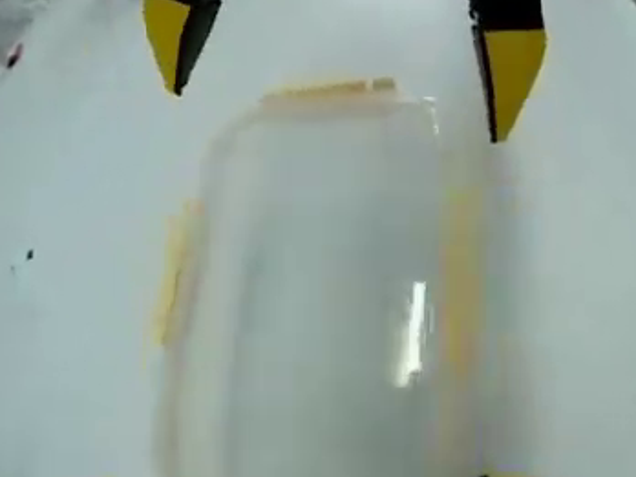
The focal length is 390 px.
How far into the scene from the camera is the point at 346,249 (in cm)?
21.0

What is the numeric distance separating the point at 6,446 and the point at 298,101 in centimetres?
37.8

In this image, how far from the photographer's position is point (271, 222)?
22.9 centimetres

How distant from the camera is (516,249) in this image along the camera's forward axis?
18.6 centimetres

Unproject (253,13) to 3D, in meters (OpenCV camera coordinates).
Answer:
(-0.060, -0.226, 0.336)

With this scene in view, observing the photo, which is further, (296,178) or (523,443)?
(296,178)

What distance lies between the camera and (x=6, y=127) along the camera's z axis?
44.5 cm

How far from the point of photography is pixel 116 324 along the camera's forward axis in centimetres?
23.2

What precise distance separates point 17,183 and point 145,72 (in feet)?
0.66

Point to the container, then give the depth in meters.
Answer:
[320, 349], 0.191 meters

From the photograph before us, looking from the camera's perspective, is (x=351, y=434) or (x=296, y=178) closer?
(x=351, y=434)

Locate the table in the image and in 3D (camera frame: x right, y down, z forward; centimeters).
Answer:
(19, 395), at (-25.4, 12.1, 23.6)

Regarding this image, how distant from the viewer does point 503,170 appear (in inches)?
8.09

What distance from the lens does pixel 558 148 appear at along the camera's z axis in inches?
7.97

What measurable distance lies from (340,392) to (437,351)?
2.04 inches

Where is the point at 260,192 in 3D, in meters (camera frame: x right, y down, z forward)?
(-0.035, -0.029, 0.241)

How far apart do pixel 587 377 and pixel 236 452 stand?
7.40 inches

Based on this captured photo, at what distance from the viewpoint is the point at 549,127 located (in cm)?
21.0
